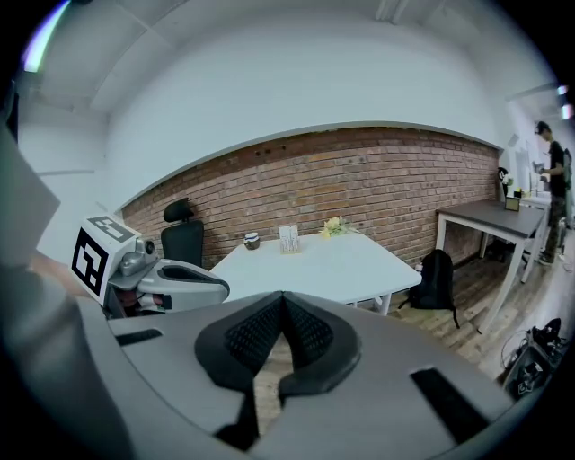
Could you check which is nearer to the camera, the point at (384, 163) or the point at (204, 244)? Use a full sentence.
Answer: Between the point at (384, 163) and the point at (204, 244), the one more in the foreground is the point at (384, 163).
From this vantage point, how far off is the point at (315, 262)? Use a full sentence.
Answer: Relative to the camera, the point at (315, 262) sits at a depth of 51.5 centimeters.
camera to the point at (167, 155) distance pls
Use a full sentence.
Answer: Measured from the camera, the point at (167, 155) is 83.9 centimeters away.
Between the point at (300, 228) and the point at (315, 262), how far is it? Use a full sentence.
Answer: The direct distance between the point at (315, 262) and the point at (300, 228) works out to 49.7 centimeters.
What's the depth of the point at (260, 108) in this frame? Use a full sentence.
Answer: The estimated depth of the point at (260, 108) from the camera is 70.4 centimeters.
